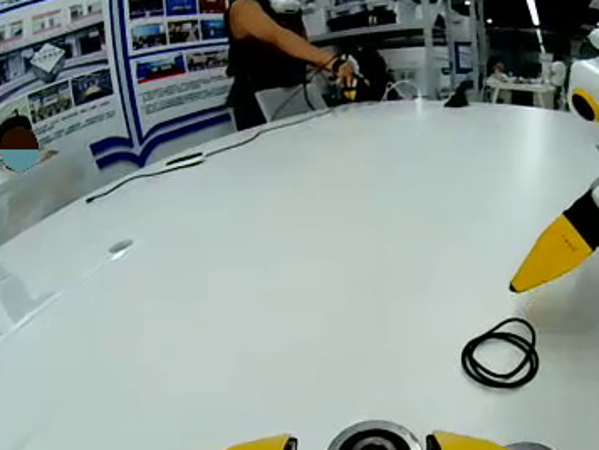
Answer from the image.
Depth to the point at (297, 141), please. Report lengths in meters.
0.898 m.
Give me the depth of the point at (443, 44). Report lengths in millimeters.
2841 mm.
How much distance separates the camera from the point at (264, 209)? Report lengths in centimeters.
47.2 cm.
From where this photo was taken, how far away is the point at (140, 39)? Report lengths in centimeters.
199.3 cm.
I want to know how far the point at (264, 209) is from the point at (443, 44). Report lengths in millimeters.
3212 mm.
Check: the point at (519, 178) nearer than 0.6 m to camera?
Yep.
